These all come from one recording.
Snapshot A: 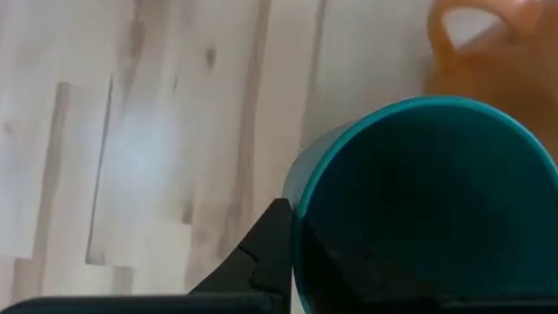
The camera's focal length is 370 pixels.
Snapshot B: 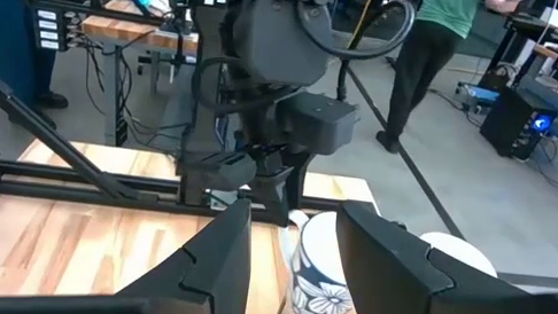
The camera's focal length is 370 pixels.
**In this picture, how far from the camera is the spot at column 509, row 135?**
Maybe 336 cm.

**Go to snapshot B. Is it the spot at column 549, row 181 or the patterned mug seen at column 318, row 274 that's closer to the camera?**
The patterned mug seen at column 318, row 274 is in front.

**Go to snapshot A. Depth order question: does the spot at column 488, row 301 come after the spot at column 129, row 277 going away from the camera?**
no

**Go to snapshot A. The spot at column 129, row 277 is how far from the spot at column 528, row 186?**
Just about 32 cm.

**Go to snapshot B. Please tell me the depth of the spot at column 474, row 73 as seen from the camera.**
Depth: 514 cm.

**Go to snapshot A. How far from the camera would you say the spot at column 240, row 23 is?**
The depth is 35 cm.

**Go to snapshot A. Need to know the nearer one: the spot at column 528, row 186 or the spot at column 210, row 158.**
It's the spot at column 528, row 186.

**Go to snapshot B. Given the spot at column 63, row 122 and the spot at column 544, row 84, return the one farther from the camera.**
It's the spot at column 544, row 84.

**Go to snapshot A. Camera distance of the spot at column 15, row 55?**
I'd estimate 31 cm.

